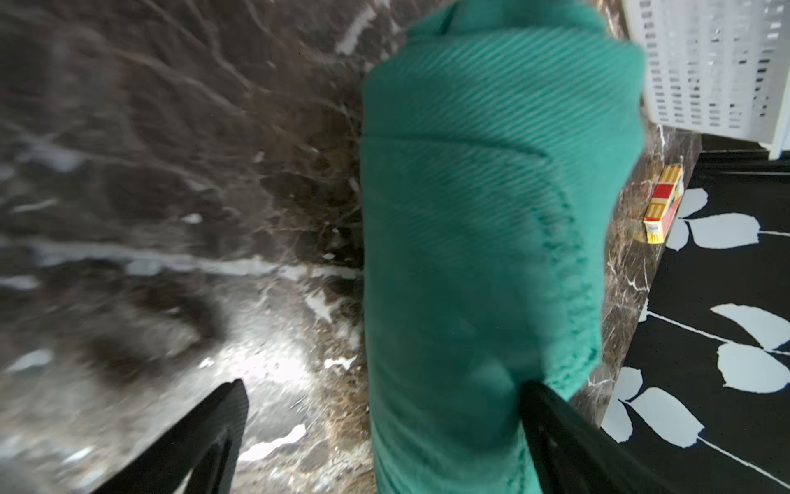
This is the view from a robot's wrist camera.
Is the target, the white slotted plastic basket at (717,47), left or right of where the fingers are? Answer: right
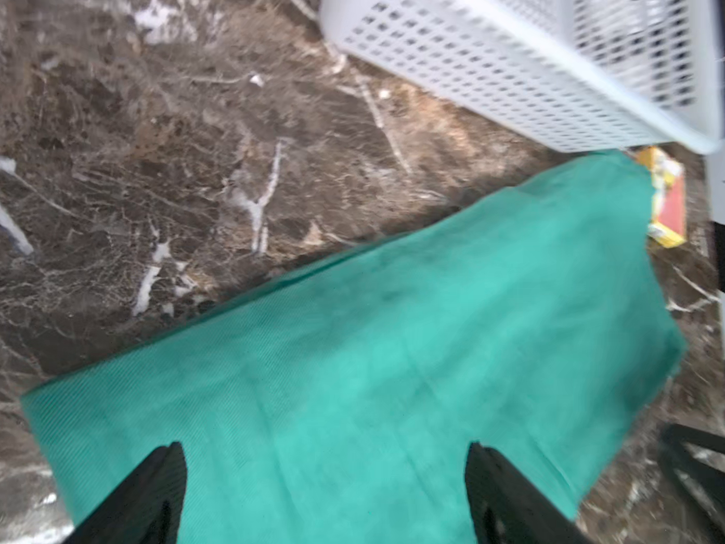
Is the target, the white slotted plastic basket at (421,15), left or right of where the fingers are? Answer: right
